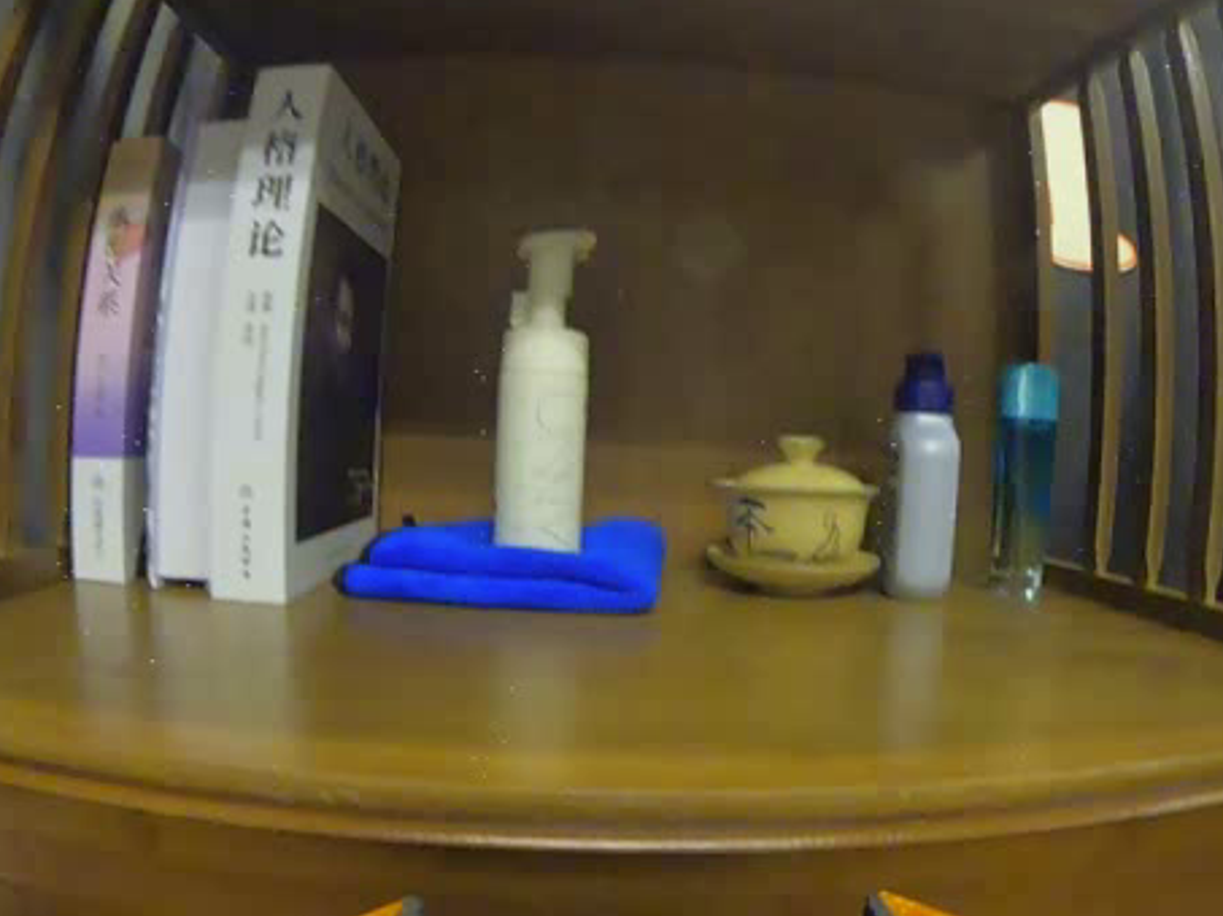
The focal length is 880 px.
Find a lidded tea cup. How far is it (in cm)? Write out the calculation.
Pixel: (795, 520)
Edges: (724, 514), (870, 514)
Size in the image = 870 - 724 = 146 px
Real size ≈ 7.2 cm
Distance = focal length × real size / size in the image = 880 × 7.2 / 146 = 43.4 cm
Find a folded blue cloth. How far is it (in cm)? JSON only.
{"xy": [506, 563], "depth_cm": 37.7}
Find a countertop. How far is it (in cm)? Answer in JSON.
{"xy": [619, 709], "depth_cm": 24.6}
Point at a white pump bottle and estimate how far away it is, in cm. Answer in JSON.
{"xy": [544, 398], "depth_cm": 40.7}
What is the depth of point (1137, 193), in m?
0.39
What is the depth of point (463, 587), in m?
0.37
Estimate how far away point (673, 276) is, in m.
0.51
